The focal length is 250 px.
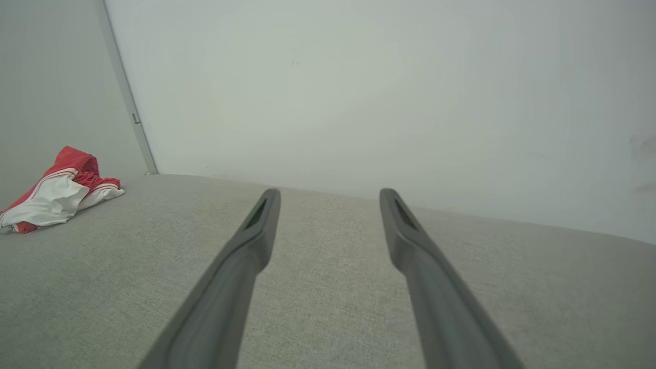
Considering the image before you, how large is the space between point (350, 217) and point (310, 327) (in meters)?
0.200

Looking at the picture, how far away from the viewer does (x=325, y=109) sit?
62.4 centimetres

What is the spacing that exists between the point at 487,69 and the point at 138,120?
107.5cm

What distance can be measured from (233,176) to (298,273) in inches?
23.99

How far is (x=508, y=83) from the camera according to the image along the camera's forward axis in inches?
18.81

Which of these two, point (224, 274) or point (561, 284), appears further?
point (561, 284)

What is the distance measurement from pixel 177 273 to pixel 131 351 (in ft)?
0.299

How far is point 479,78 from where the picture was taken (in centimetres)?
49.1

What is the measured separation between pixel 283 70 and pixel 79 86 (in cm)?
63.2

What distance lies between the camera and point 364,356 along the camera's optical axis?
20.6 centimetres

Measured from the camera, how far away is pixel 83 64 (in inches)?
27.65

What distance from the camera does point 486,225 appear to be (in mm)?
387

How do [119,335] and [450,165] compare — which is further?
[450,165]

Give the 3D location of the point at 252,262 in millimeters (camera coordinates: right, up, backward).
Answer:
(-24, -26, -79)

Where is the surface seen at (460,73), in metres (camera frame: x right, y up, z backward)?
(0.272, 0.222, -0.499)

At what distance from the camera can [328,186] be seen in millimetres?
703

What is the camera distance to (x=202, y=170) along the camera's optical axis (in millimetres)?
866

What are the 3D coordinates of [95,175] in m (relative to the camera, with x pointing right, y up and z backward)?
(-0.490, 0.013, -0.507)

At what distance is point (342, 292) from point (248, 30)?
2.121 feet

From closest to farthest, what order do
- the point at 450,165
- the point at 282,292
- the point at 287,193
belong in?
1. the point at 282,292
2. the point at 287,193
3. the point at 450,165

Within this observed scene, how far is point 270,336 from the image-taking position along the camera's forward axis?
224mm

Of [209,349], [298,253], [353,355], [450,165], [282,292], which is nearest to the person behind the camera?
[209,349]

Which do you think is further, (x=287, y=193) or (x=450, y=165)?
(x=450, y=165)
